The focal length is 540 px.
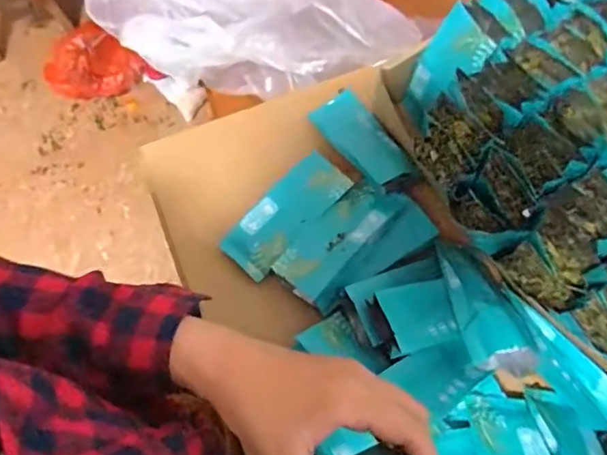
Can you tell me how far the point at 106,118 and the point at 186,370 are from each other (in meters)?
1.132

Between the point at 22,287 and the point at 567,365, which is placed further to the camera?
the point at 567,365

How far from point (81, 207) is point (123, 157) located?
0.525ft

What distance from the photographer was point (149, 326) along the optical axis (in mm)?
334

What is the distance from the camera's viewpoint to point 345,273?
482 mm

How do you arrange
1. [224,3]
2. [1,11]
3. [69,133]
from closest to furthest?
[224,3]
[69,133]
[1,11]

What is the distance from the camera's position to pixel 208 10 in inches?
24.91

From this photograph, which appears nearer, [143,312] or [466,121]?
[143,312]

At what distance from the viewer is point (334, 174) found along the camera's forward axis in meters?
0.529

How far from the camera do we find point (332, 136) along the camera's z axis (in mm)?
557

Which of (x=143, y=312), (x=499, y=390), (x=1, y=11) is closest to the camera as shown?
(x=143, y=312)

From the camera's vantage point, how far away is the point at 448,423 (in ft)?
1.428

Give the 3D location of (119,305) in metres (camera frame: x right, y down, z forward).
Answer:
(-0.117, 0.050, 0.343)

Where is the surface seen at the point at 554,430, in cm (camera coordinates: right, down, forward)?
(20.0, 16.3, 43.3)

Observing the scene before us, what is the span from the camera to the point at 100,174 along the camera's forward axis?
4.150 feet

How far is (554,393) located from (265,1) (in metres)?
0.487

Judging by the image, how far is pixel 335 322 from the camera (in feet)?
1.549

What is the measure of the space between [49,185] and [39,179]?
0.120ft

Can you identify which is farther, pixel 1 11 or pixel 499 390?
pixel 1 11

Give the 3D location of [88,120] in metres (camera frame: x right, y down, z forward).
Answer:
(-0.518, -0.258, 1.312)

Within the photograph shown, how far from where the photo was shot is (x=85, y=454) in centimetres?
24.7

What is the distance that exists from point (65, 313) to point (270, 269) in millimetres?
203

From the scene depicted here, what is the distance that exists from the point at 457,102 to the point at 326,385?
0.850ft
